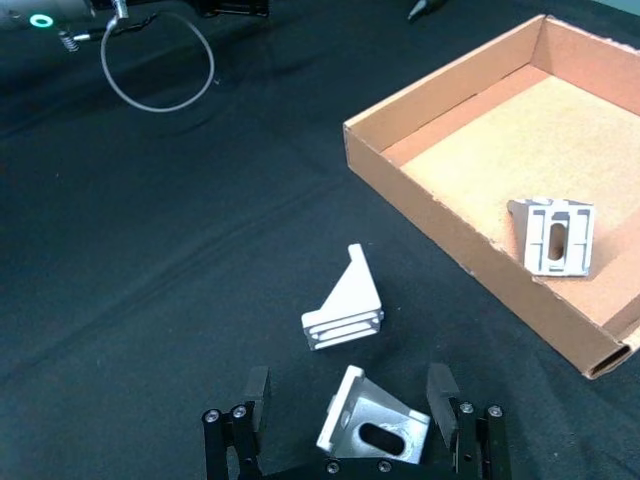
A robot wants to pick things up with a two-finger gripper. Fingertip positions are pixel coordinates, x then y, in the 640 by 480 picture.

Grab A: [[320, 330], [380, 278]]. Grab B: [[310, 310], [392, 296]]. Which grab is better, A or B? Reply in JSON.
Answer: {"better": "B", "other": "finger_hits_object"}

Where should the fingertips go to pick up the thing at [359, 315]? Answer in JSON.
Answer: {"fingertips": [[282, 322], [412, 289]]}

